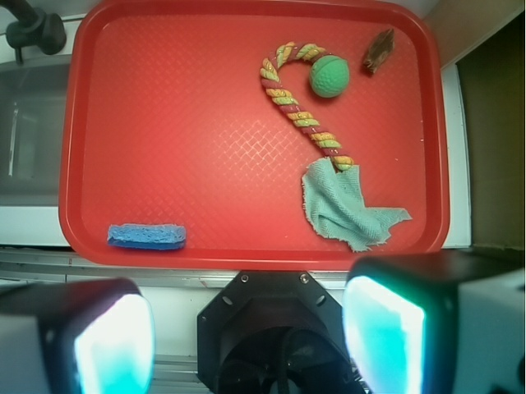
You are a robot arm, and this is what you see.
Question: What does the green textured ball measure across (m)?
Answer: ~0.04 metres

Question: So how far away from us is the green textured ball in this picture (m)?
Answer: ~0.27 metres

